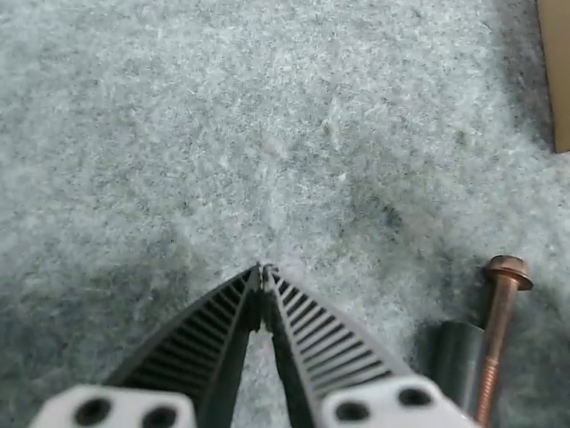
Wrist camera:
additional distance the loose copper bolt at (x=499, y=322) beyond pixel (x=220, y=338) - 63 mm
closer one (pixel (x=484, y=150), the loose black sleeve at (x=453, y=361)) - the loose black sleeve at (x=453, y=361)
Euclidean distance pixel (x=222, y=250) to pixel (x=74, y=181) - 62 mm
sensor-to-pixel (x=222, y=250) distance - 156 mm
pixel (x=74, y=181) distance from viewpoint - 155 mm
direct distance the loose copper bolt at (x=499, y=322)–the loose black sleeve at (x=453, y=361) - 28 mm
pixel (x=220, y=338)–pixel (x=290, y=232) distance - 74 mm
